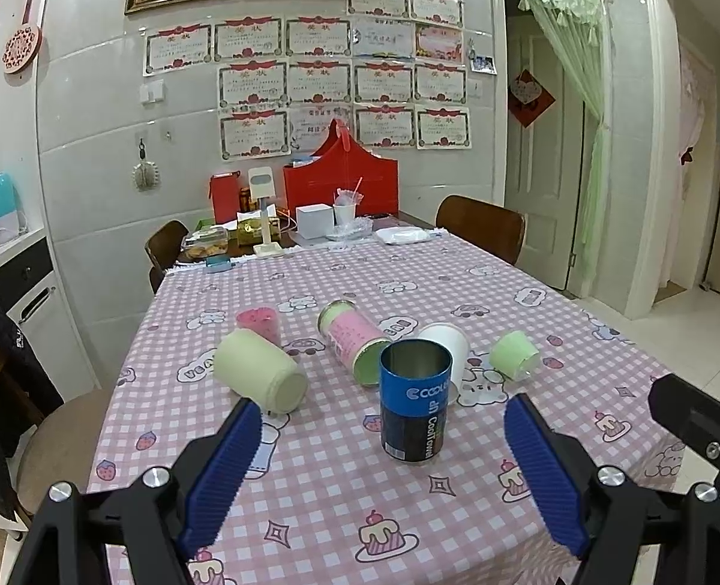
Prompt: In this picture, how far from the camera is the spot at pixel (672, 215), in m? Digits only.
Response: 1.899

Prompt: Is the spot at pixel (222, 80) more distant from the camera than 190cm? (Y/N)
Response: N

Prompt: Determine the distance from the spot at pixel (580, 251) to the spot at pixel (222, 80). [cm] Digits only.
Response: 236.8

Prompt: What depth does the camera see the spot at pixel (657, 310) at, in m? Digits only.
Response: 2.046

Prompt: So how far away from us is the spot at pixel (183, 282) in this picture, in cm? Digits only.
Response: 83.0

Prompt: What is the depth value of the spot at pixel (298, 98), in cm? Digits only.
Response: 131.9

